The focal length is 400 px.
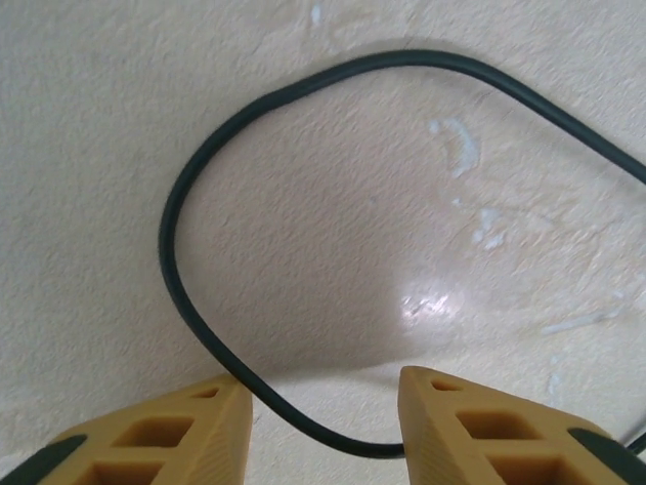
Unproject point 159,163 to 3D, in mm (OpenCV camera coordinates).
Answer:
(-33, -16, 79)

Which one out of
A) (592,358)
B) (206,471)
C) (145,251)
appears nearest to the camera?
(206,471)

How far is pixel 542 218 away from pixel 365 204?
4.6 centimetres

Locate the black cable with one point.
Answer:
(164, 243)

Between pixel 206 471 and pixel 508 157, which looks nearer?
pixel 206 471

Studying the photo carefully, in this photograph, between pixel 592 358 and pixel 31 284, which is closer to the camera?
pixel 31 284

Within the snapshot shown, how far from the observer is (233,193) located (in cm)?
8.3

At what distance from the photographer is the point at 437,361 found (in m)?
0.106

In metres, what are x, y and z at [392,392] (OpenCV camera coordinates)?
(0.019, 0.040, 0.106)

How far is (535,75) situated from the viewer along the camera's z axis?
0.290ft

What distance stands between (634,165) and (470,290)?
5.1 cm

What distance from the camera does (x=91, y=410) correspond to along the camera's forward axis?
9.1 centimetres

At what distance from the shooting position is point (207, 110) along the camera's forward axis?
3.06 inches

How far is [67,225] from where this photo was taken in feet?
0.259

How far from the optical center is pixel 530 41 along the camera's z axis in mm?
86

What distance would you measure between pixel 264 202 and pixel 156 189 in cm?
2.2

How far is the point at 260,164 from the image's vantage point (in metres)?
0.083
